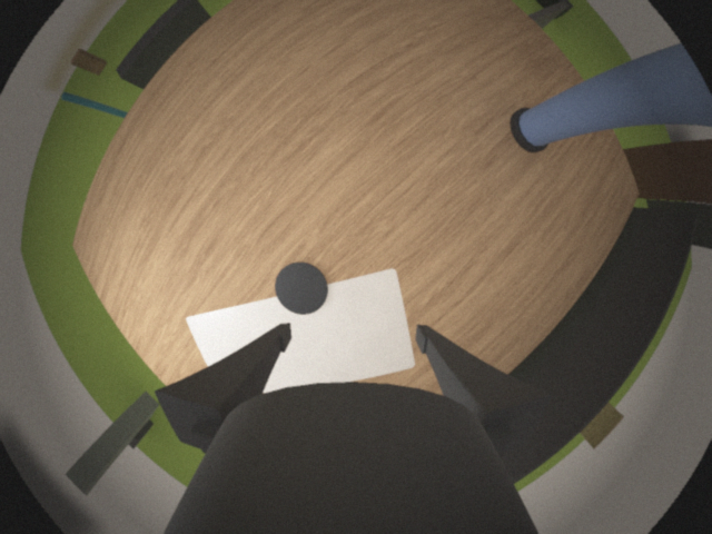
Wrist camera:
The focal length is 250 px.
The depth at the coaster near (302, 288) is 401 mm.
The depth at the spot at (520, 475) is 267 mm.
The depth at the spot at (383, 201) is 376 mm.
The depth at the spot at (165, 204) is 375 mm.
The depth at the spot at (293, 149) is 359 mm.
